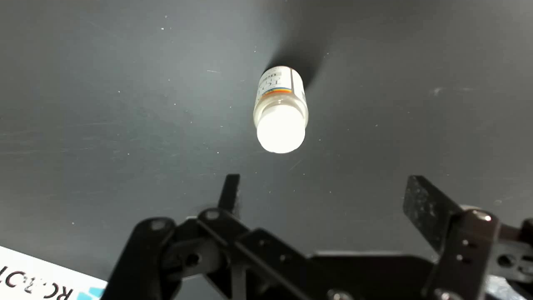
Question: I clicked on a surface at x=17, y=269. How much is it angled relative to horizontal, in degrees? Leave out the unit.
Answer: 86

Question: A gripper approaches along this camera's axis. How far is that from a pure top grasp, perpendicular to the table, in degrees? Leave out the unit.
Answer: 33

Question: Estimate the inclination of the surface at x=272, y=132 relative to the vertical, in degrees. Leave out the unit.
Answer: 71

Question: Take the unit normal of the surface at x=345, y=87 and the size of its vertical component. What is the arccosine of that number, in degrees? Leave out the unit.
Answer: 0

